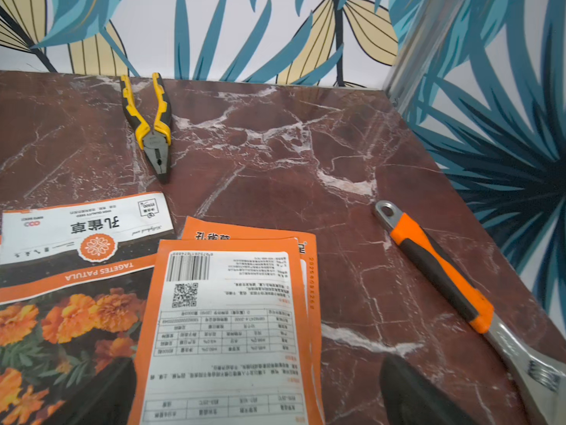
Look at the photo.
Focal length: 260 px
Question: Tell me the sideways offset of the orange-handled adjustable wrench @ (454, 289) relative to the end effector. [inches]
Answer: right: 6.1 in

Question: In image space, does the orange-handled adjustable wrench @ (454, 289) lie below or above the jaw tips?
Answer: above

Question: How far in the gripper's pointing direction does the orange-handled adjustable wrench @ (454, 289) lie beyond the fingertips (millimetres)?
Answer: 99 mm

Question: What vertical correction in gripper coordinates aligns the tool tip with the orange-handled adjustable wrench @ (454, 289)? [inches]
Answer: down: 1.9 in

